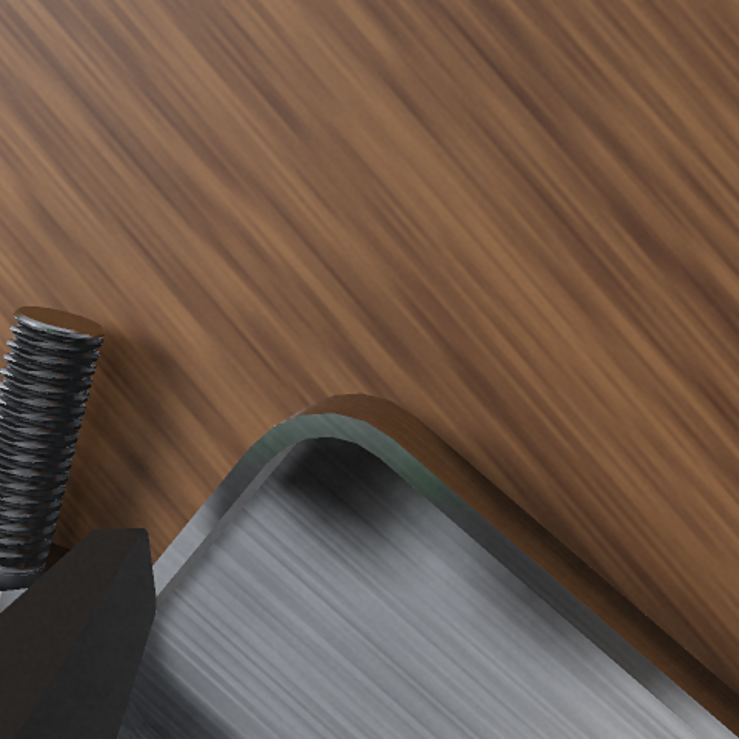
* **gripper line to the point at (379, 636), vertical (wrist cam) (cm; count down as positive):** +2.5
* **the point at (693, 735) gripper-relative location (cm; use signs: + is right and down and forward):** (+2.4, +3.3, +1.1)
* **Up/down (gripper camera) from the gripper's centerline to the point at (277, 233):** up
